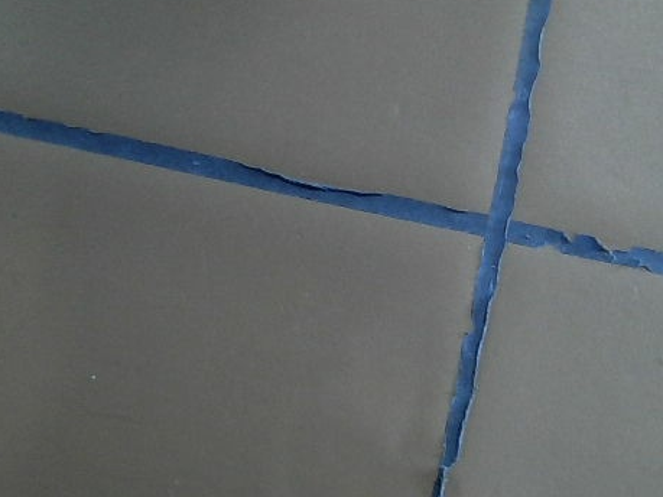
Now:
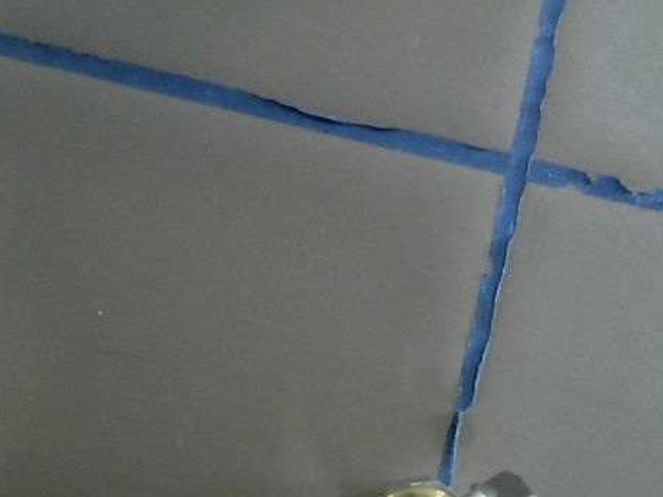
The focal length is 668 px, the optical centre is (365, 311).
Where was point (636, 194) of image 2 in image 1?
[612, 252]
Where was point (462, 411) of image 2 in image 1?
[447, 467]
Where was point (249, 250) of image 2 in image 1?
[237, 314]
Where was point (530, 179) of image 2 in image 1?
[509, 240]
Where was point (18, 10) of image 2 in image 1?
[12, 87]
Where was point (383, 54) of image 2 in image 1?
[364, 121]
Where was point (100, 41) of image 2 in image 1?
[91, 114]
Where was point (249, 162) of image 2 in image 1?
[236, 228]
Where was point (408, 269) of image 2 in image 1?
[391, 329]
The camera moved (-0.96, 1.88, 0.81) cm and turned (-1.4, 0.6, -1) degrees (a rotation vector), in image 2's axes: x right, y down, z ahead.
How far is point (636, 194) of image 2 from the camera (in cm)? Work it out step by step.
Match in image 1: (612, 252)
Lens distortion: small
With the camera's turn undone = (612, 252) rotated by (1.4, -0.6, 1) degrees = (606, 240)
Parallax in y = 240 - 194 = 46 px
Pixels from centre = 240 - 311 = -71 px
Depth = (focal length * move down - pixels from centre * move ahead) / parallax = (668 * 1.88 - (-71) * 0.81) / 46 = (1255.84 - (-57.51)) / 46 = 1313.35 / 46 = 28.6 cm
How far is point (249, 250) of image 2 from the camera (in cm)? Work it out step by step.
Match in image 1: (237, 314)
Lens distortion: small
With the camera's turn undone = (237, 314) rotated by (1.4, -0.6, 1) degrees = (230, 295)
Parallax in y = 295 - 250 = 45 px
Pixels from centre = 295 - 311 = -16 px
Depth = (focal length * move down - pixels from centre * move ahead) / parallax = (668 * 1.88 - (-16) * 0.81) / 45 = (1255.84 - (-12.96)) / 45 = 1268.8 / 45 = 28.2 cm
